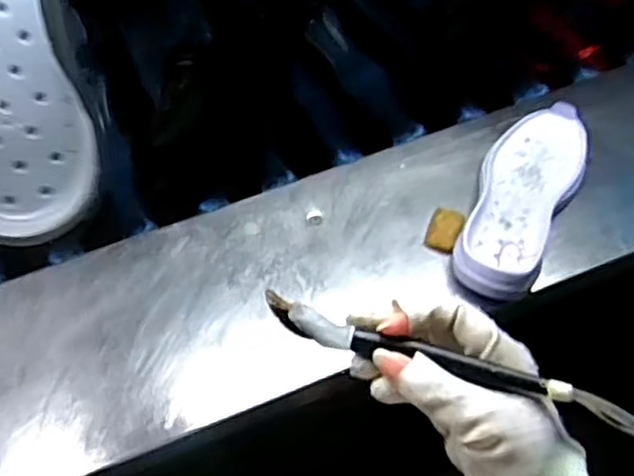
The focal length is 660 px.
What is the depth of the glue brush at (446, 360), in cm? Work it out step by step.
Edge pixels: (268, 305), (579, 402)
Physical size across the line of sight ≈ 18.1 cm
Apparent size = √((579 - 268)² + (402 - 305)²) = 326 px
Distance from the camera = focal length × physical size / apparent size = 660 × 18.1 / 326 = 36.6 cm
